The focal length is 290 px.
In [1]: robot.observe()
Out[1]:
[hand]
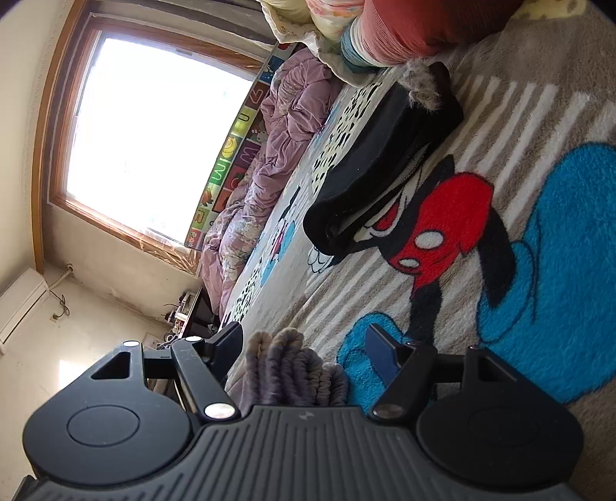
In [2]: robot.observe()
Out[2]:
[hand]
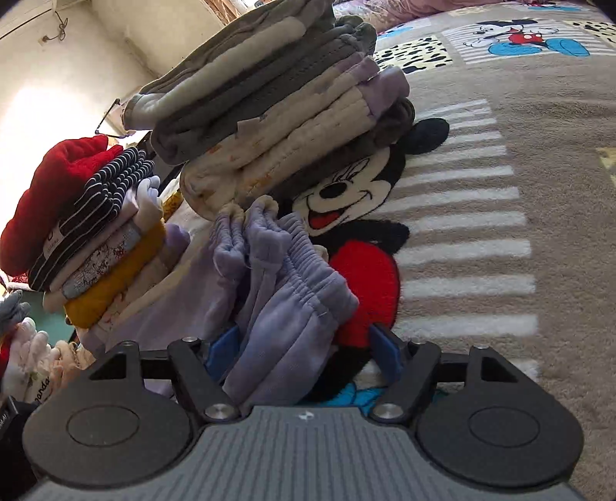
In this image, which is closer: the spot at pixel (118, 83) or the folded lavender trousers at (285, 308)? The folded lavender trousers at (285, 308).
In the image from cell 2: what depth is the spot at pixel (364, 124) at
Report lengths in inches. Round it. About 9 in.
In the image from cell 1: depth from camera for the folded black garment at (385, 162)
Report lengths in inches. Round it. About 9 in.
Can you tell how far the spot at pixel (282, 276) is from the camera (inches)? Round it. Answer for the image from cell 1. About 19 in.
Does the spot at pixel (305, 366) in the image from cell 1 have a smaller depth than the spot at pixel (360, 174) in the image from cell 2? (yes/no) Yes.
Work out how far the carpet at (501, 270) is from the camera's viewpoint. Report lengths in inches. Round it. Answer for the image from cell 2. About 5 in.
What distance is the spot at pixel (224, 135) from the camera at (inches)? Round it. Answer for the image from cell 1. About 63 in.
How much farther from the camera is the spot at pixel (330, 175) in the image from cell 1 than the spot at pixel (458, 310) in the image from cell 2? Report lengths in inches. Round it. 9 in.
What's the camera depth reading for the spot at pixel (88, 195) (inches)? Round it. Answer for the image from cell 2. About 9 in.
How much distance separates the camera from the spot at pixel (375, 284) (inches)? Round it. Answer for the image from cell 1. About 8 in.
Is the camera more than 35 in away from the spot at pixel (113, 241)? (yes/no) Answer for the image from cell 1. Yes.
